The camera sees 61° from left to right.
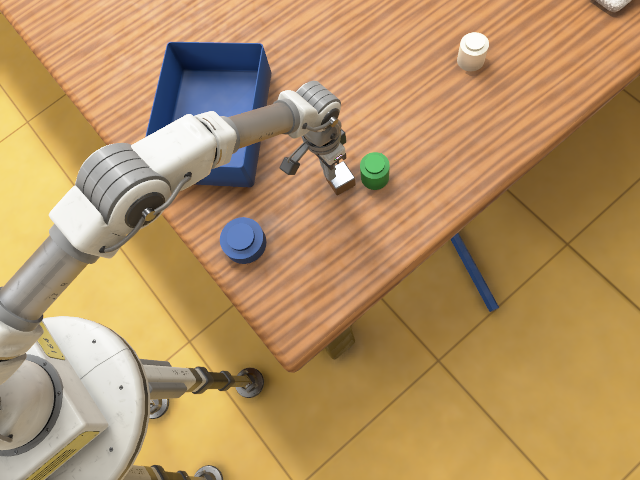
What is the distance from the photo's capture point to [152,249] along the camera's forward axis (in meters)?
2.01

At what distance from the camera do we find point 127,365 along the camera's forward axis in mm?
933

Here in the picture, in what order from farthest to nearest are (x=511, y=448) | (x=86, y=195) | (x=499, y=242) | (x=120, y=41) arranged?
(x=499, y=242), (x=511, y=448), (x=120, y=41), (x=86, y=195)

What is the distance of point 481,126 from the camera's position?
1.16 metres

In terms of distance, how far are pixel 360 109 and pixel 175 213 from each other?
468mm

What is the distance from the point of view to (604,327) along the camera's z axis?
1748 millimetres

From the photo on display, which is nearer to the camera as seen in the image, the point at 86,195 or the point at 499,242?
the point at 86,195

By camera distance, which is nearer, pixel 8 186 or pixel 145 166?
pixel 145 166

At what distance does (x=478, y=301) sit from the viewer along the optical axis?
1818 millimetres

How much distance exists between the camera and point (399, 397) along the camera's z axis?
1746 millimetres

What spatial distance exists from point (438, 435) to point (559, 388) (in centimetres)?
40.9

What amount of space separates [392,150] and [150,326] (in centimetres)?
117.2

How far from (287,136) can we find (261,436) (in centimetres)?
103.1

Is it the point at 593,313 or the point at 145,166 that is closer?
the point at 145,166

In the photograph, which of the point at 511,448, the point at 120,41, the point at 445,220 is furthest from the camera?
the point at 511,448

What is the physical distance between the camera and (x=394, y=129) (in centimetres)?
118.4

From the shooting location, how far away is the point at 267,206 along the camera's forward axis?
115.7 cm

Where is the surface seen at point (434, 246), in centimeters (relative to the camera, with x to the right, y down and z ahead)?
(23.2, 1.3, 109.6)

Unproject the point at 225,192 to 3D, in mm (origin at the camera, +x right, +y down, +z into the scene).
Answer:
(-206, -103, 1179)

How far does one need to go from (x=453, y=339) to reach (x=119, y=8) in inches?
54.44

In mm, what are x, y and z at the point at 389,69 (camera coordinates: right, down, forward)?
(158, -389, 1235)

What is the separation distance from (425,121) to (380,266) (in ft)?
1.13

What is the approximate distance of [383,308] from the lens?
1.84m
